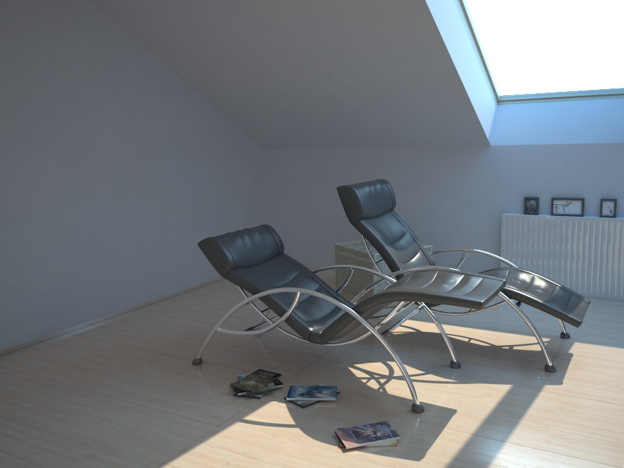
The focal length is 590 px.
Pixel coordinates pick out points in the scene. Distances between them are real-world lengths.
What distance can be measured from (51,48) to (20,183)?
1158mm

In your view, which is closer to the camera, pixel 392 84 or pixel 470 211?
pixel 392 84

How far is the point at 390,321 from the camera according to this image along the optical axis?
5.20 meters

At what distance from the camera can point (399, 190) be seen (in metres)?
6.73

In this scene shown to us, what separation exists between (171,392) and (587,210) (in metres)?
4.31

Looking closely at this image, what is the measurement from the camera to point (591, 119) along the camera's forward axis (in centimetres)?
575

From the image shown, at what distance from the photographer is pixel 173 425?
3.40m

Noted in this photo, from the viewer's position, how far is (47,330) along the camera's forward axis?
4995 millimetres

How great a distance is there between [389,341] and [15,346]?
302 cm

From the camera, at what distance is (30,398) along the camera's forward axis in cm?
382

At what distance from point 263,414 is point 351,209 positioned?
1804 millimetres

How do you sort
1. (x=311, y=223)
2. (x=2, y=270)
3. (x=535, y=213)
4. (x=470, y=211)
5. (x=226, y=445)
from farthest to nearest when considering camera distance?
(x=311, y=223) → (x=470, y=211) → (x=535, y=213) → (x=2, y=270) → (x=226, y=445)

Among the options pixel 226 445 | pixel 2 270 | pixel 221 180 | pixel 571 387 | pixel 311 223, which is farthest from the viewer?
pixel 311 223

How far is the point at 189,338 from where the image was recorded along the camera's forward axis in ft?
16.1

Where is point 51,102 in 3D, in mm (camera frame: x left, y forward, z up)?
(2176, 4916, 1100)

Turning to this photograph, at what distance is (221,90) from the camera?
20.5 feet

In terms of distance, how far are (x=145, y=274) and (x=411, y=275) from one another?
9.94ft

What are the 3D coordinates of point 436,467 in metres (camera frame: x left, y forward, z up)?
(-0.61, 2.87, -1.15)

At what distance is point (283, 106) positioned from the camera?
6.31m

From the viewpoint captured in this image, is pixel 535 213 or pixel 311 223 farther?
pixel 311 223

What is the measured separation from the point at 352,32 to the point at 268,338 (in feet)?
8.53

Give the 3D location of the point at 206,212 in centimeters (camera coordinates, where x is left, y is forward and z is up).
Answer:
(120, 669, 24)

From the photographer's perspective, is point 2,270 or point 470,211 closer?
point 2,270
